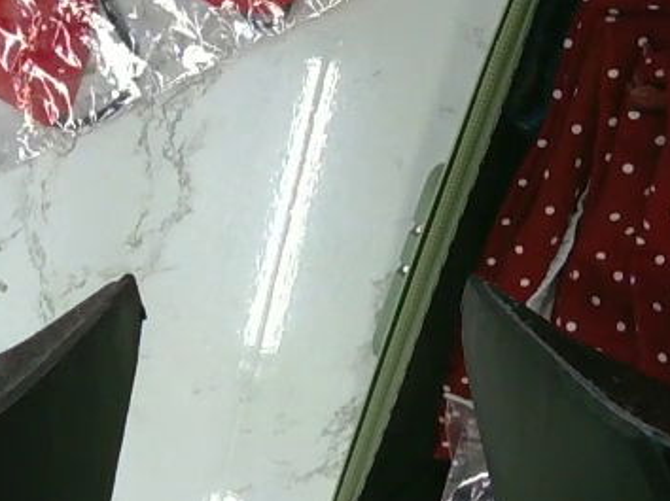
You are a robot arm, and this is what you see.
the spot at (510, 447) distance from viewpoint (cm) = 12.0
camera range to the spot at (80, 380) (cm) = 11.1
the spot at (443, 471) depth value (cm) = 29.4
farthest of the spot at (144, 397) and the spot at (468, 322) = spot at (144, 397)
farther of the spot at (580, 46) and the spot at (29, 101) = spot at (29, 101)
the spot at (80, 380) to the spot at (510, 447) straight line (cm) = 6.7
